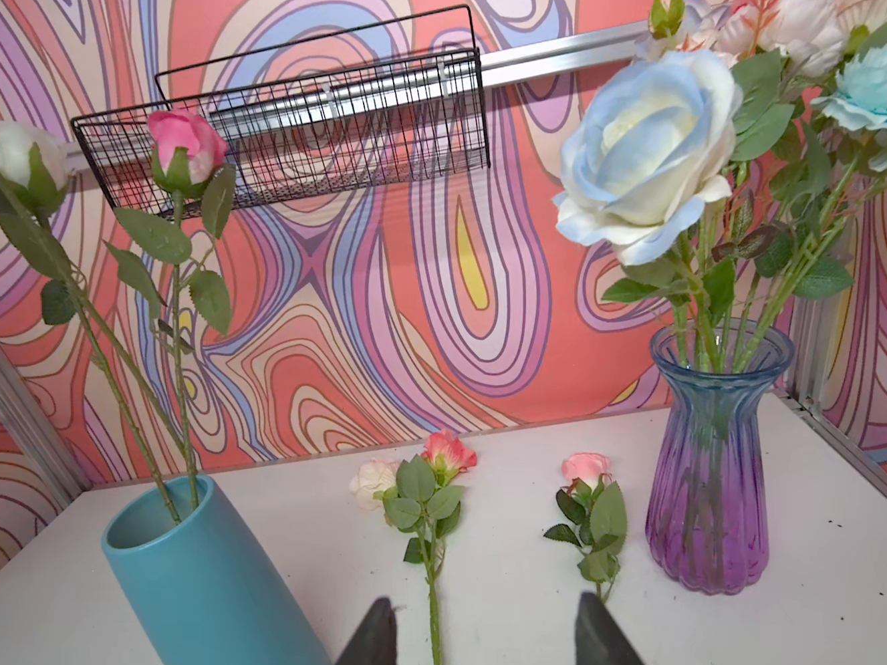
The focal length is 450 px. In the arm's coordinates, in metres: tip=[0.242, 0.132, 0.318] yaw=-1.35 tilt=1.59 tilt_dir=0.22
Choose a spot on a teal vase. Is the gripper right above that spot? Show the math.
Teal vase: pixel (210, 615)
Where the gripper would land: below the image
Gap right in the image ≈ -0.210 m
Gap up in the image ≈ 0.145 m
Image right, in the arm's axes = (cos(yaw), sin(yaw)) = (cos(-1.35), sin(-1.35)) = (0.219, -0.976)
Image up, in the arm's axes = (-sin(yaw), cos(yaw)) = (0.976, 0.219)
Move = gap right · image right + gap up · image up = -0.210 · (0.219, -0.976) + 0.145 · (0.976, 0.219) = (0.096, 0.237) m
Goal = tip + move = (0.242, 0.132) + (0.096, 0.237) = (0.338, 0.369) m
Length of the move = √(0.096² + 0.237²) = 0.256 m
Lined up (within 0.02 m)? 0.256 ≥ 0.02, so no
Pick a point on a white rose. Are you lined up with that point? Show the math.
White rose: pixel (14, 154)
Where the gripper would land: below the image
Gap right in the image ≈ -0.292 m
Gap up in the image ≈ 0.275 m
Image right, in the arm's axes = (cos(yaw), sin(yaw)) = (cos(-1.35), sin(-1.35)) = (0.219, -0.976)
Image up, in the arm's axes = (-sin(yaw), cos(yaw)) = (0.976, 0.219)
Move = gap right · image right + gap up · image up = -0.292 · (0.219, -0.976) + 0.275 · (0.976, 0.219) = (0.204, 0.345) m
Goal = tip + move = (0.242, 0.132) + (0.204, 0.345) = (0.446, 0.477) m
Length of the move = √(0.204² + 0.345²) = 0.401 m
Lined up (within 0.02 m)? 0.401 ≥ 0.02, so no
